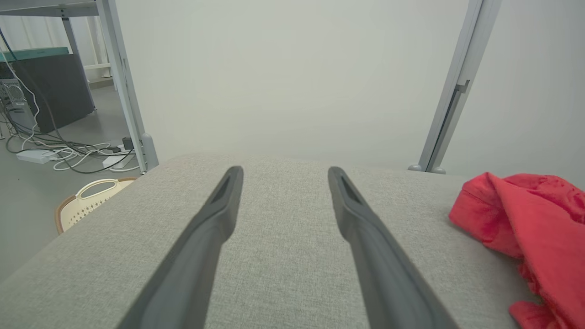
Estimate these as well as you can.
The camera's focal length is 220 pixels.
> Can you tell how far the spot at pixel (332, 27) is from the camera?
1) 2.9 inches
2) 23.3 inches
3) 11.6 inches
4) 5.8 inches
2) 23.3 inches
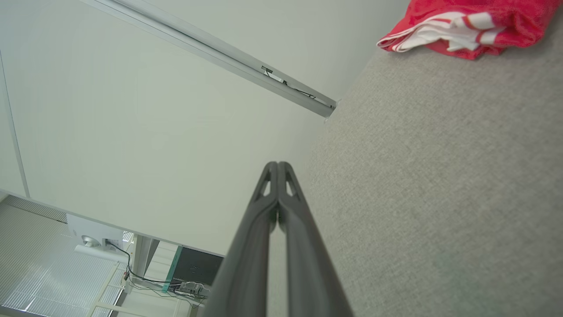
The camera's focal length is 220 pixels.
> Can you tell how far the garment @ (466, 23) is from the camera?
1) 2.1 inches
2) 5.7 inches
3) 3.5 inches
2) 5.7 inches
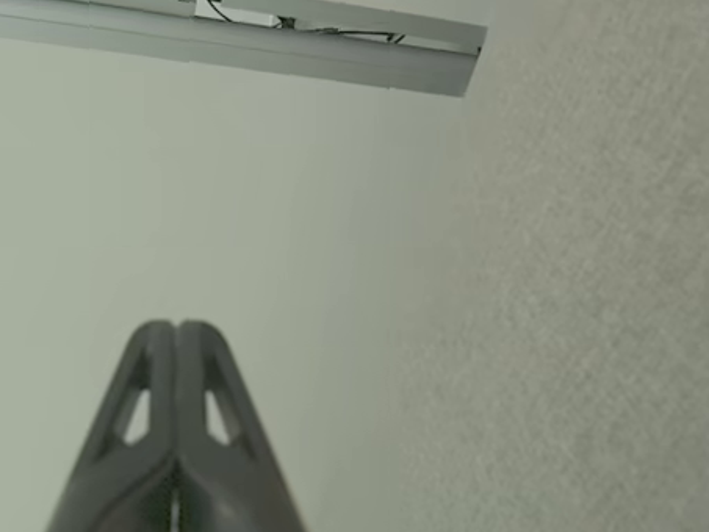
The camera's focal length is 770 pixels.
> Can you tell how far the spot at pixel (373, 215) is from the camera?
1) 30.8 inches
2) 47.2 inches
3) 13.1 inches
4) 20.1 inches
1) 30.8 inches
